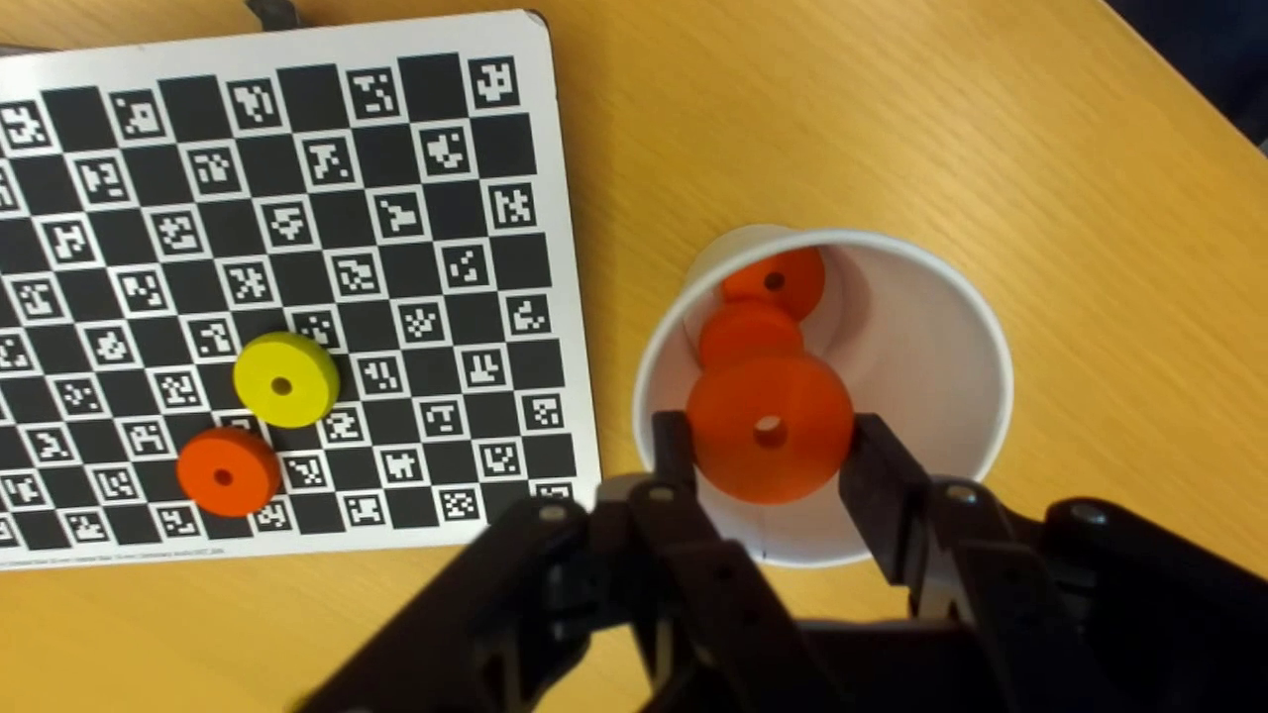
The distance from the camera to the yellow disc at x=288, y=360 is twenty-six centimetres.
The estimated width of the orange disc at x=229, y=457 is four centimetres.
Measured from the camera, the orange disc at x=229, y=457 is twenty-eight centimetres away.
